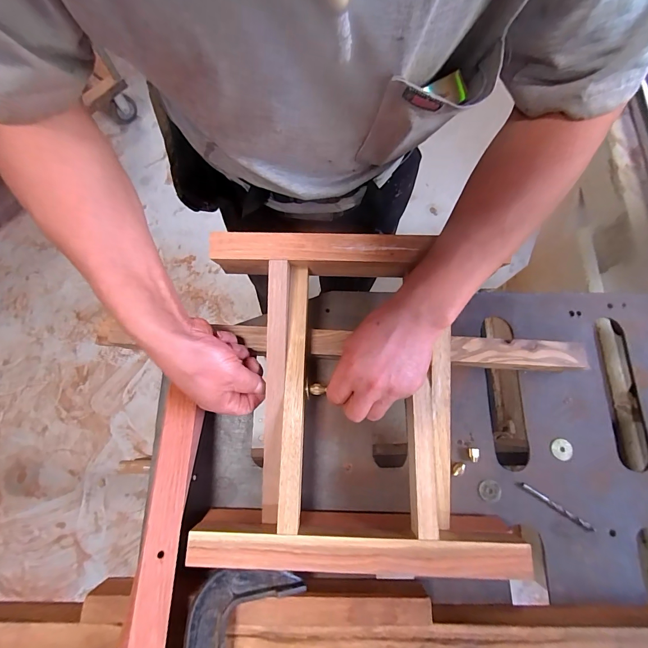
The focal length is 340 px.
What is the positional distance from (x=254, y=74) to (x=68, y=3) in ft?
0.366

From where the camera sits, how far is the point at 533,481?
39.3cm

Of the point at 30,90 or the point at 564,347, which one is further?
the point at 564,347

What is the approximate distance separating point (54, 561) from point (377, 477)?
4.120 feet

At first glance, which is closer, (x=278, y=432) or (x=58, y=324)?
(x=278, y=432)

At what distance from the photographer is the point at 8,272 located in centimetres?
134.4

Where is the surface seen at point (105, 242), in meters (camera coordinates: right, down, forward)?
(-0.190, -0.071, 0.292)

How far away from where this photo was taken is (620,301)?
45.2 centimetres

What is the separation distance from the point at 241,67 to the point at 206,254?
1183 mm

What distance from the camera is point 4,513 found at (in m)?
1.099

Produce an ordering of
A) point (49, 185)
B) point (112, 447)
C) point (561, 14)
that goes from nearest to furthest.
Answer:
point (561, 14) → point (49, 185) → point (112, 447)

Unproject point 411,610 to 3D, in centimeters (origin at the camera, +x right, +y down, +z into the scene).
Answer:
(8.7, 28.4, 33.3)

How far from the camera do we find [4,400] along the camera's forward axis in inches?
47.00

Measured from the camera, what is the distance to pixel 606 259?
70.4cm

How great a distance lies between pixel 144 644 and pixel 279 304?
0.325 m

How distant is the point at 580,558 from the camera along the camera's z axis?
37.9 centimetres

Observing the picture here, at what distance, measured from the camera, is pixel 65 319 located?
129.2 centimetres

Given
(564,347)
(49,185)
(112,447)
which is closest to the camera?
(49,185)

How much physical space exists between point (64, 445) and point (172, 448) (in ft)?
3.738

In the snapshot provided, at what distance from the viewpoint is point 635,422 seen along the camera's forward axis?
41.5 centimetres

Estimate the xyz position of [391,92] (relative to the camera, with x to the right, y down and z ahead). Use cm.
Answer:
(4.8, -16.7, 24.3)

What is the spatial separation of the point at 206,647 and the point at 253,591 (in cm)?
5.5
